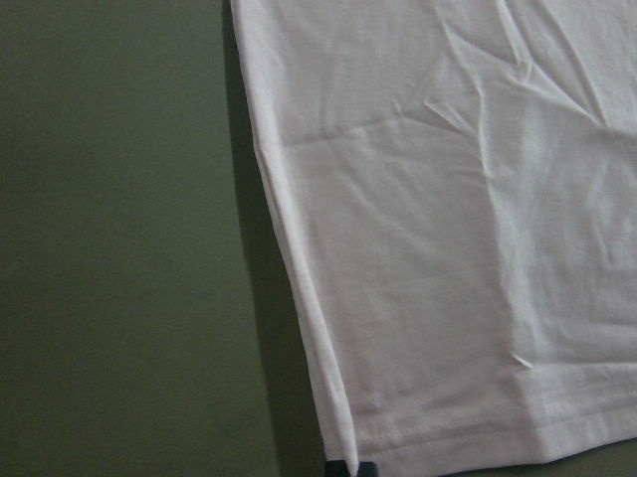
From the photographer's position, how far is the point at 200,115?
0.178 m

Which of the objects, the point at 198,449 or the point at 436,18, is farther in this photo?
the point at 436,18

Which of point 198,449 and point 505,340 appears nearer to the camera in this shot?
point 198,449

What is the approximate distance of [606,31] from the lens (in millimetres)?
231

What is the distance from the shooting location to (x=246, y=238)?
0.177m

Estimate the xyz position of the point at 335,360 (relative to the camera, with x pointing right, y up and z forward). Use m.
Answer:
(0.006, -0.046, 0.177)

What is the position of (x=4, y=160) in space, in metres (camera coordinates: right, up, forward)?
(-0.110, 0.028, 0.161)

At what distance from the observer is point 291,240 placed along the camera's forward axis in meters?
0.181

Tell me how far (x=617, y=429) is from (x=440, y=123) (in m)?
0.158

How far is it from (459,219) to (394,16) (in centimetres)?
9.4

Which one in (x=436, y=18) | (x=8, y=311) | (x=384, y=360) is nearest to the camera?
(x=8, y=311)

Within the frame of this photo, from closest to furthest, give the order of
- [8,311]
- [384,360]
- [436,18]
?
[8,311], [384,360], [436,18]

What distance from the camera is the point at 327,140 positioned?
19.0cm

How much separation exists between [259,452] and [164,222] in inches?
3.59

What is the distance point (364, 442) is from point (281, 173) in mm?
110

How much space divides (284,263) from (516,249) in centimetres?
10.3

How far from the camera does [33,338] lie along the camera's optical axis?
15.6 cm

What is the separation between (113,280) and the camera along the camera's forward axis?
0.164 m

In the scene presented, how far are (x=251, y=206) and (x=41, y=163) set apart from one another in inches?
2.95

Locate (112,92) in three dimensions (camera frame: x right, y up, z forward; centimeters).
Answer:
(-7.7, 5.5, 17.2)

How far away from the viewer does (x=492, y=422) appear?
0.629ft

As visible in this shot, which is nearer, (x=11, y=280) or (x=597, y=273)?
(x=11, y=280)

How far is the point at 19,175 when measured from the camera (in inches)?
6.34
